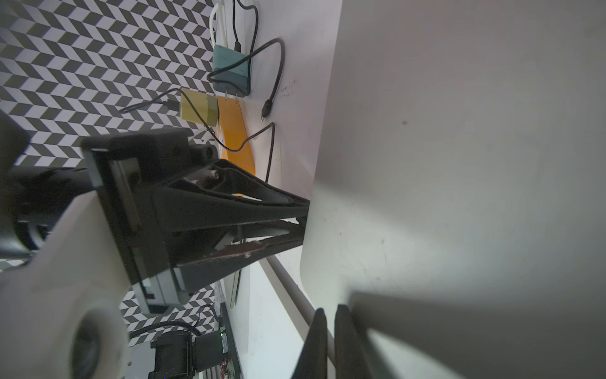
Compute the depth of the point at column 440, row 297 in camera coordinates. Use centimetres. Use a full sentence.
The point at column 440, row 297 is at a depth of 6.5 cm.
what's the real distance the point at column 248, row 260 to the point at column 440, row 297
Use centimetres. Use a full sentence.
Measured in 3D, the distance from the point at column 248, row 260 to the point at column 440, row 297 is 10.7 cm.
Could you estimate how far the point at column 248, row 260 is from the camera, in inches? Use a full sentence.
From the viewpoint of this photo, the point at column 248, row 260 is 5.3 in away.
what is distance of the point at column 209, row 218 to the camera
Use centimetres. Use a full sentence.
The point at column 209, row 218 lies at roughly 12.0 cm from the camera.
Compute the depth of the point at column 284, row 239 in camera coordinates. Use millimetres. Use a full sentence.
Relative to the camera, the point at column 284, row 239 sits at a depth of 142 mm.
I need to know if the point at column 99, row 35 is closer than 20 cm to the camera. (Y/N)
N.
